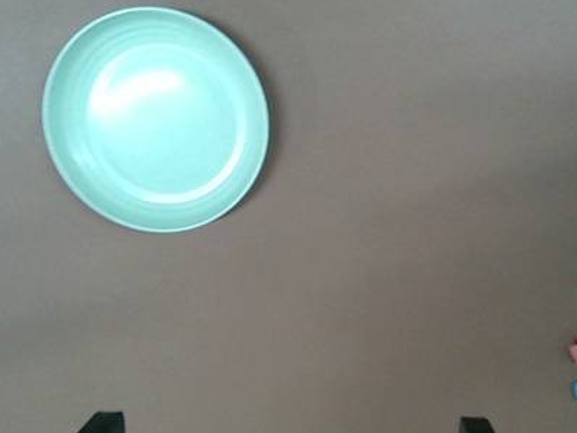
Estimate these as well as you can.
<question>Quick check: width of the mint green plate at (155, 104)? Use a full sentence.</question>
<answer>To fit around the mint green plate at (155, 104), the fingers should spread 20.2cm.</answer>
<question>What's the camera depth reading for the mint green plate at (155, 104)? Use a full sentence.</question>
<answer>The range from the camera to the mint green plate at (155, 104) is 52.0cm.</answer>
